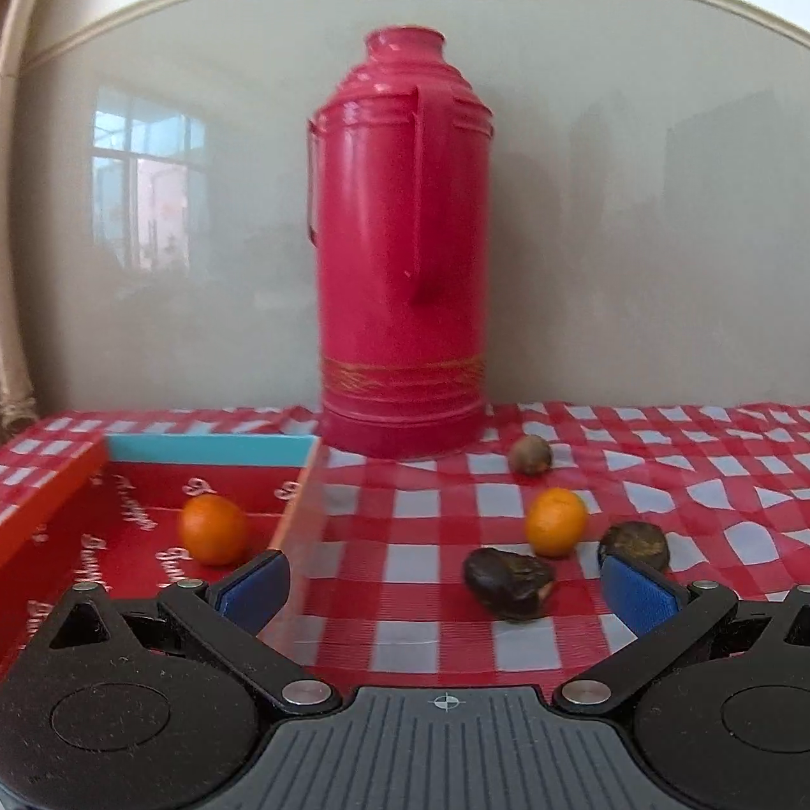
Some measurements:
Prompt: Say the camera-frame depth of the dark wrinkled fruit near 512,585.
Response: Maybe 21.2 centimetres.

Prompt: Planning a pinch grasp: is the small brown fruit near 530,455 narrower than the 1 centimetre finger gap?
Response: nope

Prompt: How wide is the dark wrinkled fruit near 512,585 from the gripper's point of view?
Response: About 4.2 centimetres across.

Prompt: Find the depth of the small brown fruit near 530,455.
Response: Approximately 35.0 centimetres.

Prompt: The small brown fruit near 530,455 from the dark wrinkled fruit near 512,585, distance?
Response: About 15.2 centimetres.

